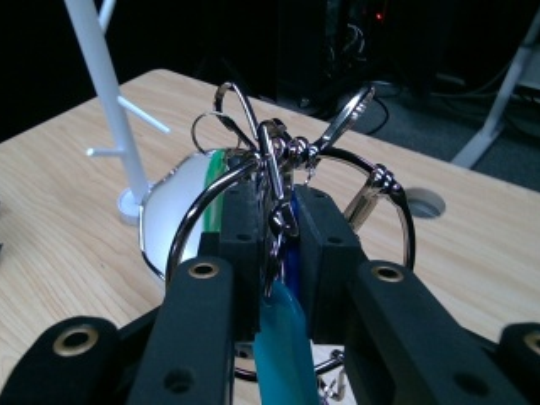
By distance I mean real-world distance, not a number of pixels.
Euclidean the spot at x=183, y=154–the spot at x=309, y=27	125.1 cm
camera-to-spot at x=127, y=171 distance	36.8 cm
the spot at x=198, y=282 range from camera	6.8 cm
range the spot at x=198, y=282 to the spot at x=361, y=125	174.5 cm
